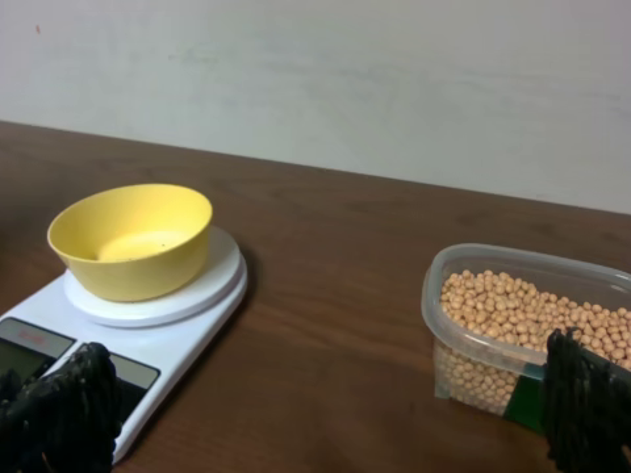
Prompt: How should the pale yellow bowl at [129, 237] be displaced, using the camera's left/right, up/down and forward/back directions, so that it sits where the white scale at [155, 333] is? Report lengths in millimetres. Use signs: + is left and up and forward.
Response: (-47, -69, -61)

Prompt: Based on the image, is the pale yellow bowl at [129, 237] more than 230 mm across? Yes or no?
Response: No.

